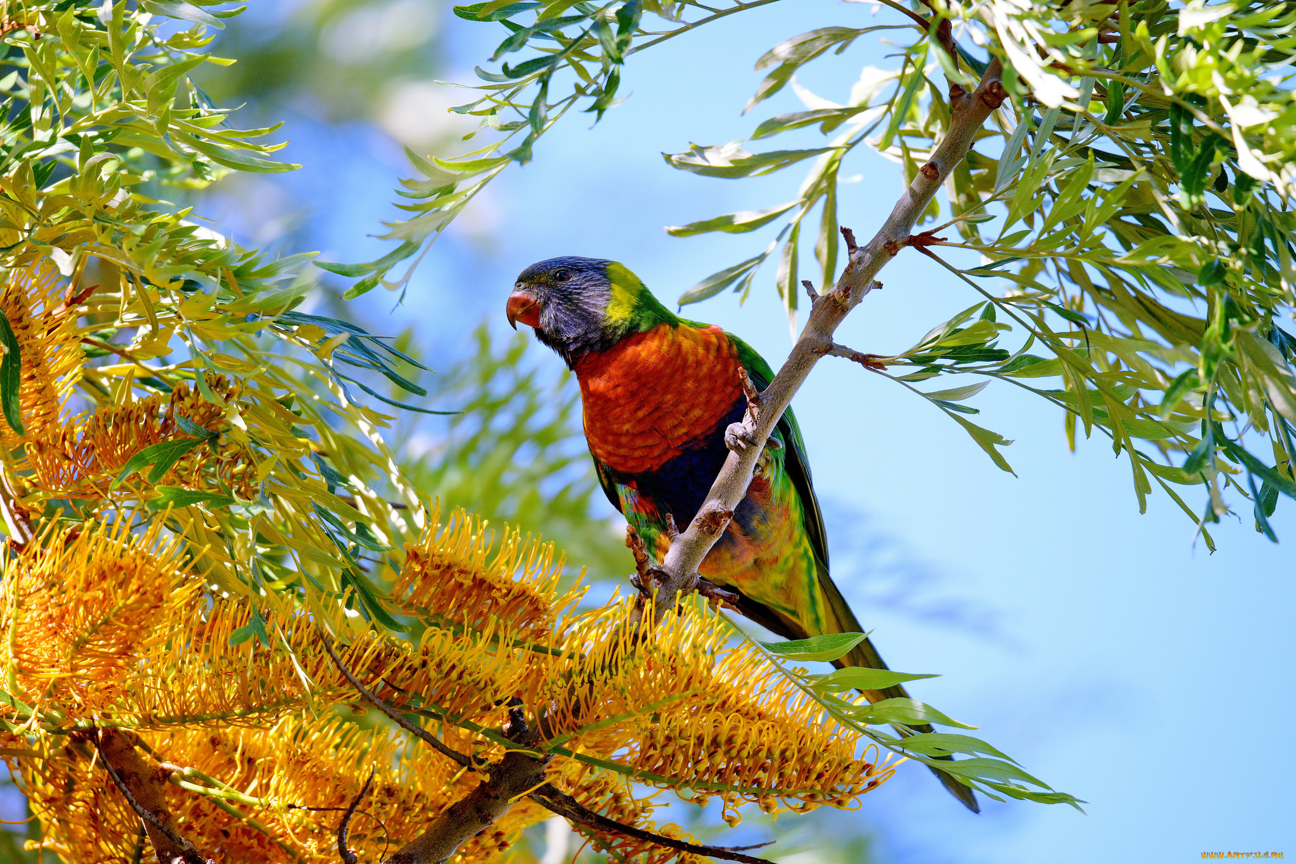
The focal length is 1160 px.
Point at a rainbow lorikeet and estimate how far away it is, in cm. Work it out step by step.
Pixel: (683, 447)
Edge pixels: (547, 261), (971, 809)
Span in the image = √((971 − 547)² + (809 − 261)²) = 693 px
True span ≈ 27.5 cm
Depth = focal length × true span / span in the image = 1160 × 27.5 / 693 = 46.0 cm
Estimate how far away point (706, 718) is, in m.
0.251
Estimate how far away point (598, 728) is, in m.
0.252
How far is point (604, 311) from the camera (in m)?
0.487
